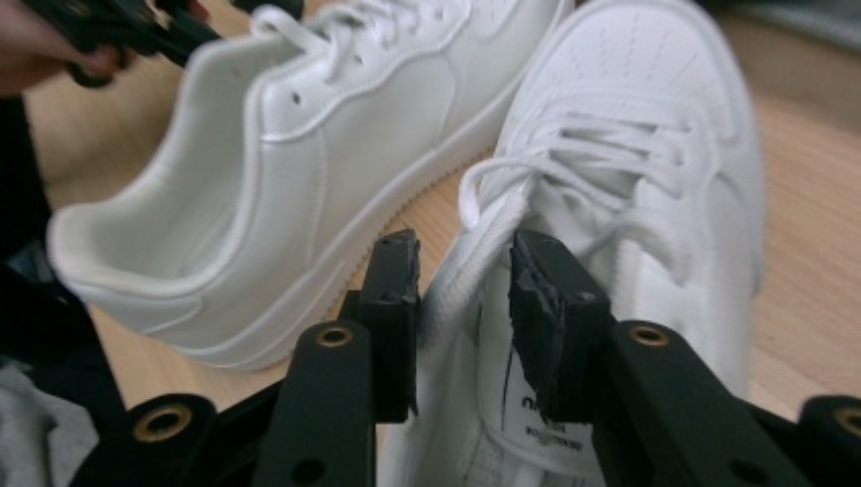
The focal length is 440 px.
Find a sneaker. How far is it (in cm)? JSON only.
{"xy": [340, 106], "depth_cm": 15.9}
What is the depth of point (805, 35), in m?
0.213
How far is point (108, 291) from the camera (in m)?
0.142
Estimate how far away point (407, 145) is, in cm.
19.1
